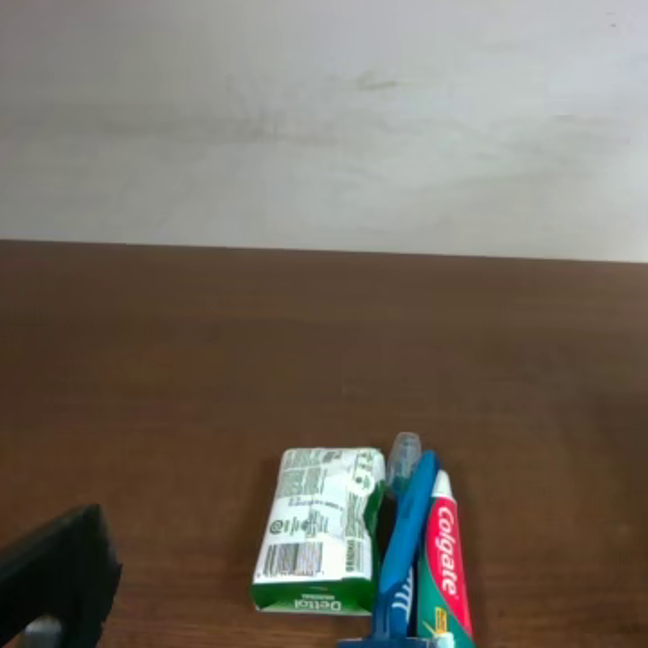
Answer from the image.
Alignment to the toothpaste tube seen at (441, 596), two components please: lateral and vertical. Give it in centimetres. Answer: 1.8 right, 14.4 down
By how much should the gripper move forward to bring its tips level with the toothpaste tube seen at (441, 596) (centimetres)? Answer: 10.5
